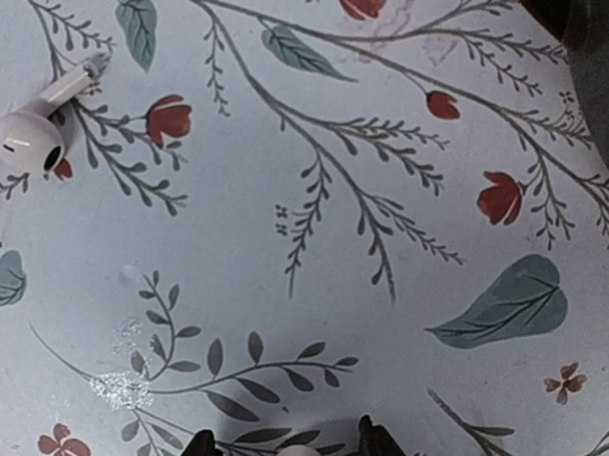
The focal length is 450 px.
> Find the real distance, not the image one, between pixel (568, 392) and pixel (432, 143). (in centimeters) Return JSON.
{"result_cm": 7.1}
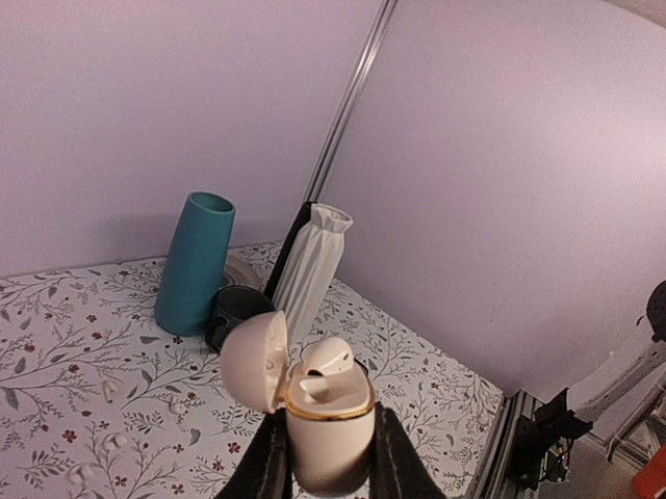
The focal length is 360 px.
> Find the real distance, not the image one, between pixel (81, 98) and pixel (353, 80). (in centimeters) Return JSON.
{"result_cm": 67.1}
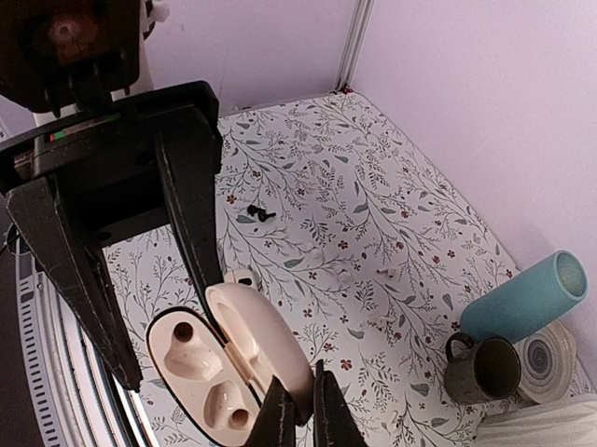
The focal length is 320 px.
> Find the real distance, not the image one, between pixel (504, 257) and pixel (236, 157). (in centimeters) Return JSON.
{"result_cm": 58.3}
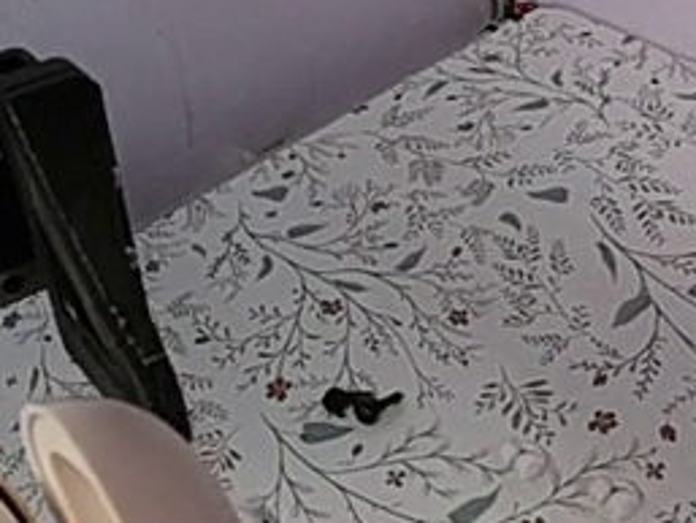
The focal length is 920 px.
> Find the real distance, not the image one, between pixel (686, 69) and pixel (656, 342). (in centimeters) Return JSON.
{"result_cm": 31.1}
